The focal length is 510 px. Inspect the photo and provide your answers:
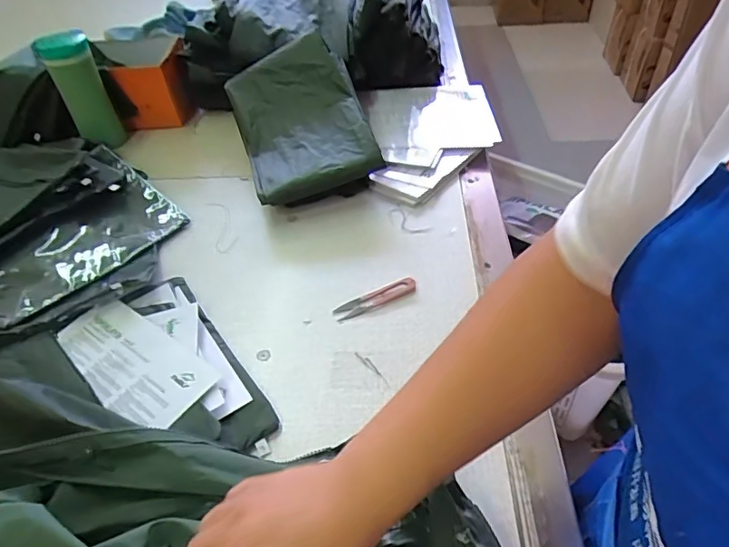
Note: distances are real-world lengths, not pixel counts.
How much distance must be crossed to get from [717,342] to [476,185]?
2.019 feet

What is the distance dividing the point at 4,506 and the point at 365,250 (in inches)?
17.72

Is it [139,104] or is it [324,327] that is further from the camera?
[139,104]

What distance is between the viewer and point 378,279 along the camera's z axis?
62.5cm

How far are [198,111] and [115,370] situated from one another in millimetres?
568

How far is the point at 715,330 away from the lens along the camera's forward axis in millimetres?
179

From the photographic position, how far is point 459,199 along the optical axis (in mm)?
748

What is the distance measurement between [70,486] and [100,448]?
0.038 meters

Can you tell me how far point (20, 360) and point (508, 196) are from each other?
4.803 ft

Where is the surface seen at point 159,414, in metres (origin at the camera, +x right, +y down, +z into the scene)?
(-0.194, 0.134, 0.483)

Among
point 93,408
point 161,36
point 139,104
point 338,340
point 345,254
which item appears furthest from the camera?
point 161,36

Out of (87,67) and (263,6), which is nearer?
(87,67)

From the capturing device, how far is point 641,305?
8.77 inches

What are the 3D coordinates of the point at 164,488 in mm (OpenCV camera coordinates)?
(-160, 172, 408)

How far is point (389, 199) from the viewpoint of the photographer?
29.51 inches

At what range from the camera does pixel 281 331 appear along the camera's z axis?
576 mm

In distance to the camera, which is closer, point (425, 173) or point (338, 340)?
point (338, 340)

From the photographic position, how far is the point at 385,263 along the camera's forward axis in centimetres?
65.0

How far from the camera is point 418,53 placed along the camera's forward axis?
1.040 m

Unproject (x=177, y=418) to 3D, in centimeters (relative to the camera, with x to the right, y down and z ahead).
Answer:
(-17.5, 13.6, 47.7)

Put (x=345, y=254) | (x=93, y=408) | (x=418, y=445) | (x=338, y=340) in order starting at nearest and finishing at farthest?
(x=418, y=445) < (x=93, y=408) < (x=338, y=340) < (x=345, y=254)

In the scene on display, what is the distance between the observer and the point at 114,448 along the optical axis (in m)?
0.420

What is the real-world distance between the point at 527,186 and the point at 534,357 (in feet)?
4.963
